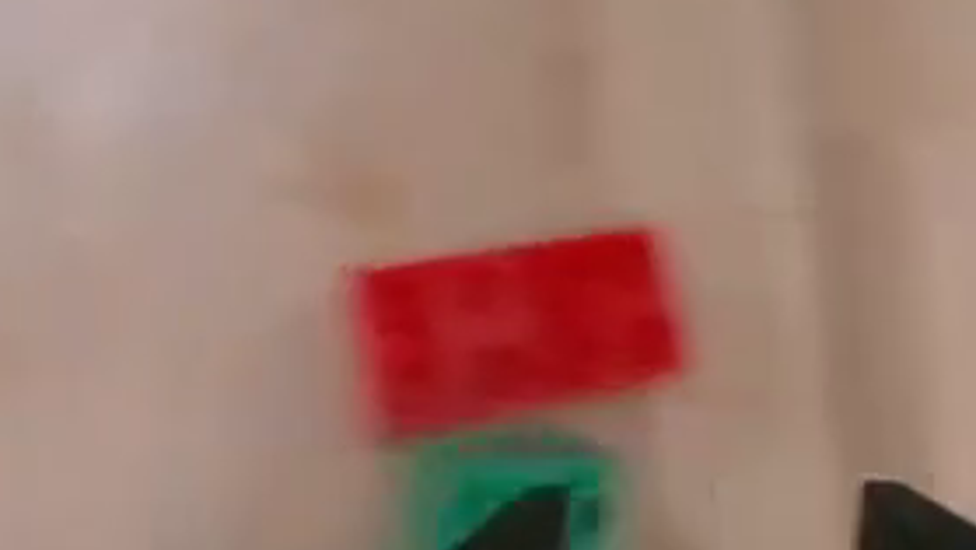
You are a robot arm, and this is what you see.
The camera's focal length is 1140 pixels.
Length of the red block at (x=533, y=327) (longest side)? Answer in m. About 0.061 m
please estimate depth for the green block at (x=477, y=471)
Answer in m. About 0.227 m
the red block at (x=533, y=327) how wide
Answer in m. About 0.030 m
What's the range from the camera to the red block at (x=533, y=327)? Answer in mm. About 216 mm
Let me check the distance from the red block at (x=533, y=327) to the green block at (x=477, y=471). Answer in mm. About 33 mm
